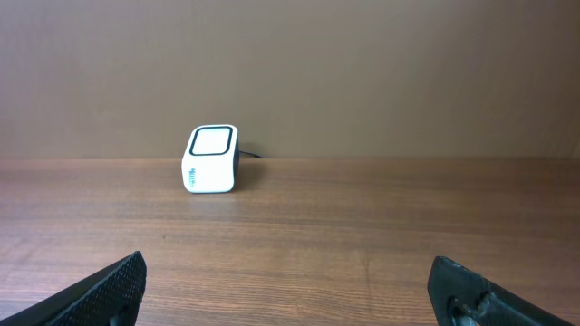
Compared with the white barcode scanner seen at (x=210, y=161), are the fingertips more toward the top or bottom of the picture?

Bottom.

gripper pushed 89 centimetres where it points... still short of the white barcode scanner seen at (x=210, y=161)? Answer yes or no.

No.

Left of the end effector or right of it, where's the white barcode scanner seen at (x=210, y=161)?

Left.

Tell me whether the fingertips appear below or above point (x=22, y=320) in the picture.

Above.

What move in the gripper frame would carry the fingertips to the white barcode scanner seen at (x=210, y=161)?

Left: 13.4 centimetres, down: 13.7 centimetres and forward: 38.6 centimetres.

